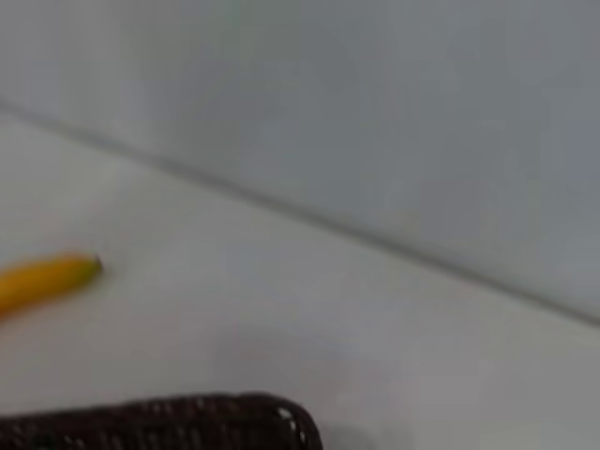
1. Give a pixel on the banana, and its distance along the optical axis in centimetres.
(47, 279), 49cm
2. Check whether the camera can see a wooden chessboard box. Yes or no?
no
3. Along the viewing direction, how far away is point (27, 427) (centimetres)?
~37cm
